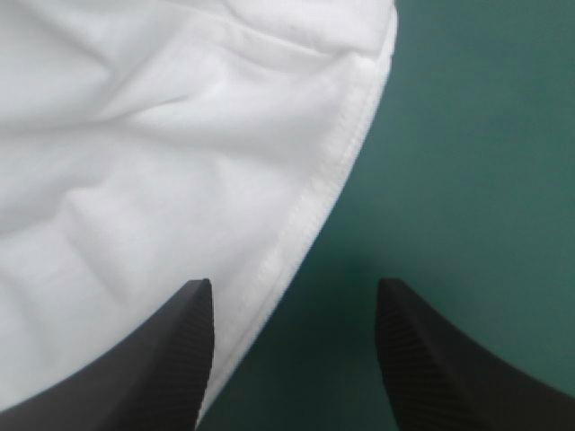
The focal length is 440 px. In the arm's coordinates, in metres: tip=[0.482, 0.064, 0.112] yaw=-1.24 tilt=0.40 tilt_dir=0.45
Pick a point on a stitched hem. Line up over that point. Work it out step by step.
Stitched hem: at (314, 198)
Going straight down, the gripper lands at: (293, 294)
Error right in the picture ≈ 0.006 m
Error up in the picture ≈ 0.032 m
Picture right, in the arm's axes = (cos(yaw), sin(yaw)) = (cos(-1.24), sin(-1.24)) = (0.325, -0.946)
Picture up, in the arm's axes = (-sin(yaw), cos(yaw)) = (0.946, 0.325)
Move = error right × picture right + error up × picture up = 0.006 × (0.325, -0.946) + 0.032 × (0.946, 0.325) = (0.032, 0.005) m
New position = tip + move = (0.482, 0.064) + (0.032, 0.005) = (0.514, 0.069) m
Length of the move = √(0.032² + 0.005²) = 0.032 m
Lined up already (within 0.02 m)? 0.032 ≥ 0.02, so no
